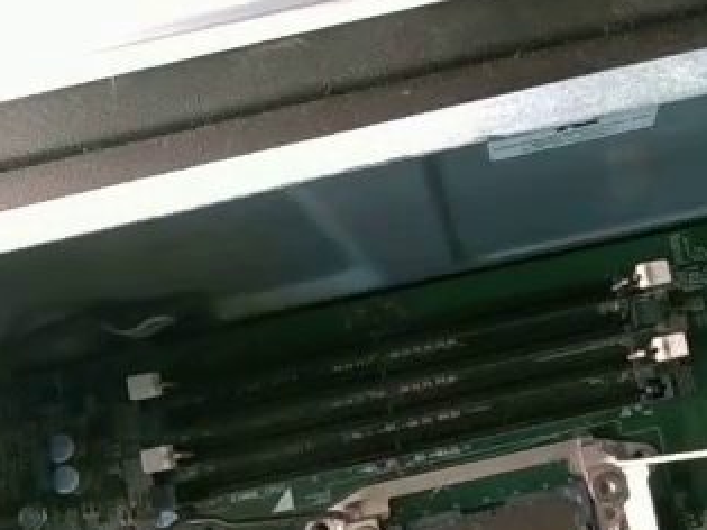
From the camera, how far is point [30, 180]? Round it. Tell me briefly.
Somewhere near 12 cm.
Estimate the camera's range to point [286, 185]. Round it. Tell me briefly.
Approximately 12 cm.
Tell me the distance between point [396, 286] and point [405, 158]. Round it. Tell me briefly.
Around 15 cm, point to point.
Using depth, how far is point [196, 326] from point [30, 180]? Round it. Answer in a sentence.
That's roughly 15 cm.
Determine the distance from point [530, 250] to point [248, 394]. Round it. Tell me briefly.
Just about 9 cm.
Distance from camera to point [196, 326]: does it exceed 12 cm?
yes
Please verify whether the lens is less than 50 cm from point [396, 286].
yes
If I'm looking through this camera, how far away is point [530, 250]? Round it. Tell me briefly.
Roughly 25 cm from the viewpoint.
